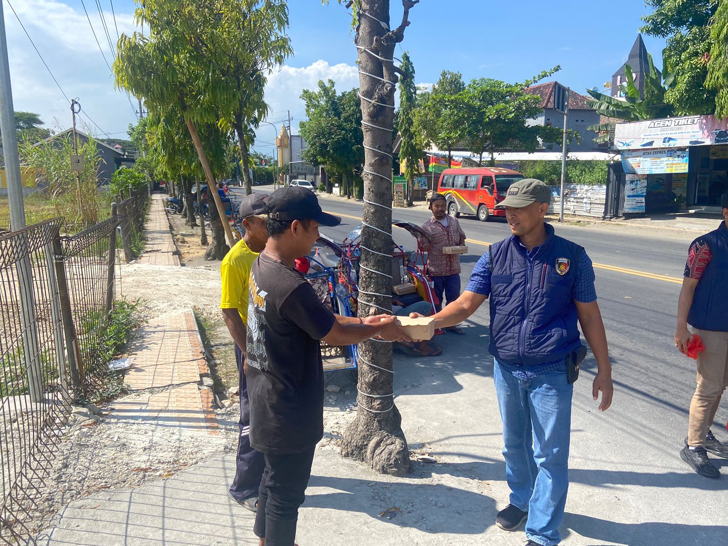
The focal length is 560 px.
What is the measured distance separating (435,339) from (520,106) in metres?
24.2

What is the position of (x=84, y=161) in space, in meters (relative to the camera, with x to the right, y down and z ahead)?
(-8.09, -3.22, 16.18)

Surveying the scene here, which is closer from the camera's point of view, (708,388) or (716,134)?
(708,388)

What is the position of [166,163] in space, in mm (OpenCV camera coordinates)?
(-4832, -2668, 13627)

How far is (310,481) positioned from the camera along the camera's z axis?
366 centimetres

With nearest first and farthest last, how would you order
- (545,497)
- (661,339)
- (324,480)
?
(545,497)
(324,480)
(661,339)

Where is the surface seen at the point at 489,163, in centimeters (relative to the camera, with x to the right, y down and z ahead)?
(736, -642, 3262)

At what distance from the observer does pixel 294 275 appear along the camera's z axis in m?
2.35

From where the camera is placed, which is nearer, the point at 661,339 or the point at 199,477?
the point at 199,477

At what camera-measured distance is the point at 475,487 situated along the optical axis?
3642 millimetres

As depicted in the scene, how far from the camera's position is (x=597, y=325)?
291 cm

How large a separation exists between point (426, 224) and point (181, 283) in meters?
5.04

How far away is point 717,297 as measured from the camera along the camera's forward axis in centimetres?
366

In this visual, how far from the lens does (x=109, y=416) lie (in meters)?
4.52

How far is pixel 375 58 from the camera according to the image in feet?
12.2

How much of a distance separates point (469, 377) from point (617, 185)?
803 inches

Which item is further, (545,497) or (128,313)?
(128,313)

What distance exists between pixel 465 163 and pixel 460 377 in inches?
1192

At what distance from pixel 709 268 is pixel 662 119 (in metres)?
20.5

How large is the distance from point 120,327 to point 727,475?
6.28 m

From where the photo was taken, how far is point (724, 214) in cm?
370

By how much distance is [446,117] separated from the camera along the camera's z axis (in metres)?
29.9

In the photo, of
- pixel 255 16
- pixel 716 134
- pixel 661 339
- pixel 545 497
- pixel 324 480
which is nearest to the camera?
pixel 545 497
